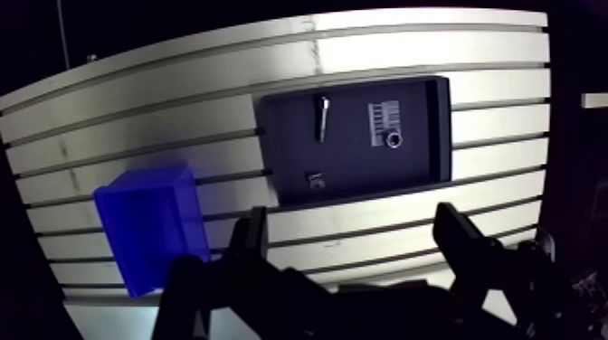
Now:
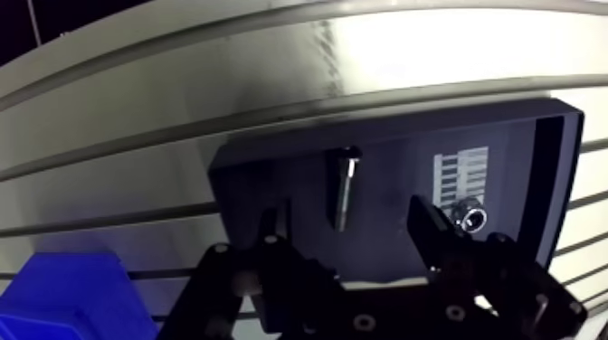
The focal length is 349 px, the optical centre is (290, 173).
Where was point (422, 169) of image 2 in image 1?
[362, 111]
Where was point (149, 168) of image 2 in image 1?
[222, 109]
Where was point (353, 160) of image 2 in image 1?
[326, 100]
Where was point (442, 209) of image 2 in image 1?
[377, 135]
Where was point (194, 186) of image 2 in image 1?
[245, 119]
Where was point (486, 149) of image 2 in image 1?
[397, 102]
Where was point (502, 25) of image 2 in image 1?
[401, 39]
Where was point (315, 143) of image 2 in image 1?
[308, 91]
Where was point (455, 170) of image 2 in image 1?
[381, 112]
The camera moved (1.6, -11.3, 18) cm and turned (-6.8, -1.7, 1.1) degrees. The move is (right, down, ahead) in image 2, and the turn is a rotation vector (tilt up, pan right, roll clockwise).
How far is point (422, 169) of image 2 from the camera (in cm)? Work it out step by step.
Same point in image 1: (362, 111)
Lens distortion: too large to triangulate
Depth by eye ~ 18.6 cm
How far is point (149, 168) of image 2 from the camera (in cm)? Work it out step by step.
Same point in image 1: (222, 109)
Lens distortion: too large to triangulate
Depth by eye ~ 19.3 cm
